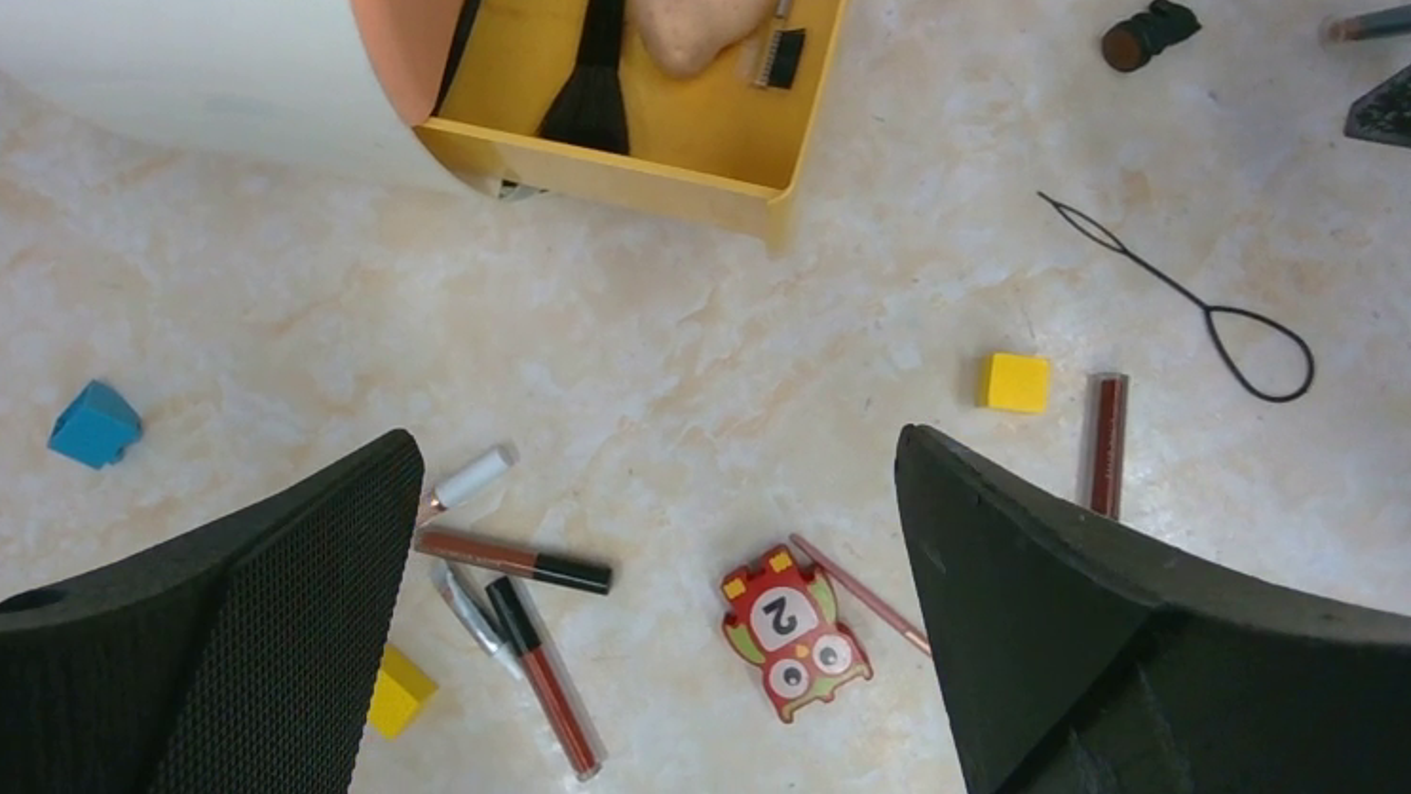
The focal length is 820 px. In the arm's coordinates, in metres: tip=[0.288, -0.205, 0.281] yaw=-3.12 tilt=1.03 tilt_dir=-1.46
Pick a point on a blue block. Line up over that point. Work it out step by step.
Blue block: at (92, 434)
Spot straight below the gripper: (741, 460)
Error right in the picture: about -0.348 m
Error up in the picture: about 0.014 m
Picture right, in the arm's axes = (cos(yaw), sin(yaw)) = (cos(-3.12), sin(-3.12)) = (-1.000, -0.022)
Picture up, in the arm's axes = (-sin(yaw), cos(yaw)) = (0.022, -1.000)
Move = error right * picture right + error up * picture up = -0.348 * (-1.000, -0.022) + 0.014 * (0.022, -1.000) = (0.348, -0.006) m
New position = tip + move = (0.288, -0.205) + (0.348, -0.006) = (0.636, -0.211) m
Distance to move = sqrt(0.348^2 + (-0.006)^2) = 0.348 m
Already lined up (within 0.02 m)? 0.348 >= 0.02, so no
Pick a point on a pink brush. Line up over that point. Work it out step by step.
Pink brush: at (787, 44)
Spot straight below the gripper: (741, 460)
Error right in the picture: about 0.026 m
Error up in the picture: about 0.158 m
Picture right, in the arm's axes = (cos(yaw), sin(yaw)) = (cos(-3.12), sin(-3.12)) = (-1.000, -0.022)
Picture up, in the arm's axes = (-sin(yaw), cos(yaw)) = (0.022, -1.000)
Move = error right * picture right + error up * picture up = 0.026 * (-1.000, -0.022) + 0.158 * (0.022, -1.000) = (-0.023, -0.159) m
New position = tip + move = (0.288, -0.205) + (-0.023, -0.159) = (0.265, -0.364) m
Distance to move = sqrt((-0.023)^2 + (-0.159)^2) = 0.161 m
Already lined up (within 0.02 m)? 0.161 >= 0.02, so no
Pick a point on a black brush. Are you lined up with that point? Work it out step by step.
Black brush: at (585, 120)
Spot straight below the gripper: (741, 460)
Error right in the picture: about -0.051 m
Error up in the picture: about 0.129 m
Picture right, in the arm's axes = (cos(yaw), sin(yaw)) = (cos(-3.12), sin(-3.12)) = (-1.000, -0.022)
Picture up, in the arm's axes = (-sin(yaw), cos(yaw)) = (0.022, -1.000)
Move = error right * picture right + error up * picture up = -0.051 * (-1.000, -0.022) + 0.129 * (0.022, -1.000) = (0.054, -0.128) m
New position = tip + move = (0.288, -0.205) + (0.054, -0.128) = (0.342, -0.333) m
Distance to move = sqrt(0.054^2 + (-0.128)^2) = 0.139 m
Lined up (within 0.02 m)? 0.139 >= 0.02, so no
